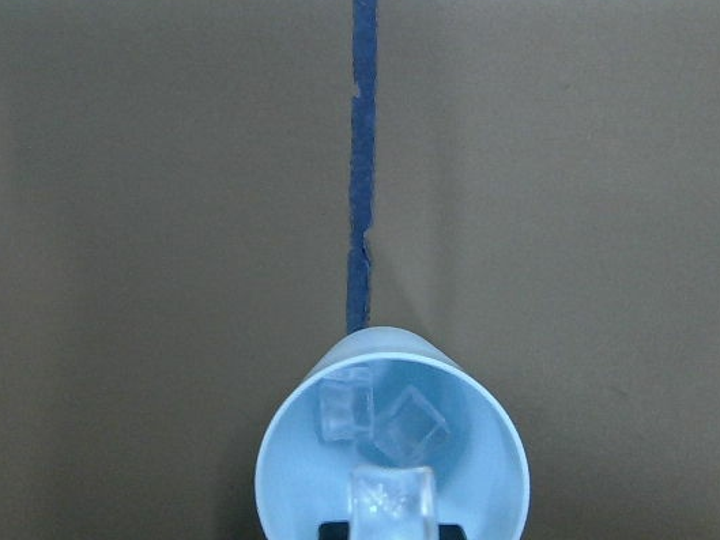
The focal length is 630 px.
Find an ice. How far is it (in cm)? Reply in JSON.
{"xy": [392, 499], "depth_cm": 14.5}
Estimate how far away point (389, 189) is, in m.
0.256
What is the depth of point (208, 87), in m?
0.257
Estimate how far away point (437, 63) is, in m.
0.252
